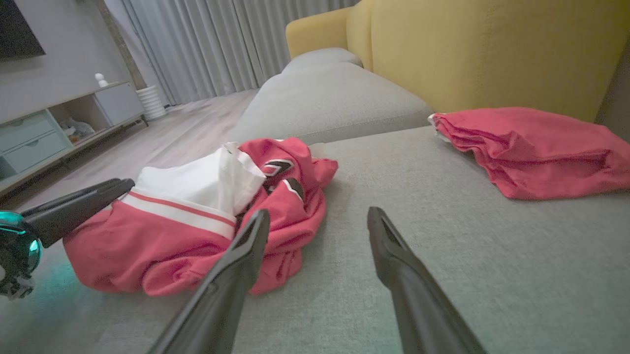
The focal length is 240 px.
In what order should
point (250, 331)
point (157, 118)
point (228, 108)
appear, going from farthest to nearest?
point (157, 118) > point (228, 108) > point (250, 331)

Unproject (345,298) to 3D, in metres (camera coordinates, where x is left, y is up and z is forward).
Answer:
(-0.020, -0.068, 0.161)

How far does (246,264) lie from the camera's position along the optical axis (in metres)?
0.081

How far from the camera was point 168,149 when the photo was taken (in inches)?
70.73

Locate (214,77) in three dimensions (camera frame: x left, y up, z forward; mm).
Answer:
(1416, 1665, 3366)

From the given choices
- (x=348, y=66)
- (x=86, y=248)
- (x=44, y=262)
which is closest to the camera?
(x=86, y=248)

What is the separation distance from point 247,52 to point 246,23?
1.056ft

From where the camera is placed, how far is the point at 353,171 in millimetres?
289

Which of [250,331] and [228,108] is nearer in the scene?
[250,331]

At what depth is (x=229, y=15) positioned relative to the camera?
2.967m

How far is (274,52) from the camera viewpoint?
3192 millimetres

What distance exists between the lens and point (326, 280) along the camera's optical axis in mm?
174

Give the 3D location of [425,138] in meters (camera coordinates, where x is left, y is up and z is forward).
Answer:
(-0.158, 0.083, 0.345)

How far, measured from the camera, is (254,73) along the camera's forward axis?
3.343m

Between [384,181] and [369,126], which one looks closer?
[384,181]

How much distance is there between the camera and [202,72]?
131.20 inches

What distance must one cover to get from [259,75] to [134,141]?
6.100 feet

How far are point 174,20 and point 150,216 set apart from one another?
3972 mm

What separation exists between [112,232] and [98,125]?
9.335ft

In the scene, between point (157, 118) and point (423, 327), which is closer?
point (423, 327)

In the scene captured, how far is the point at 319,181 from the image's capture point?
0.225m

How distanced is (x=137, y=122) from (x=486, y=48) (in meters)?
3.462

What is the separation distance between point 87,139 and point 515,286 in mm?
2854
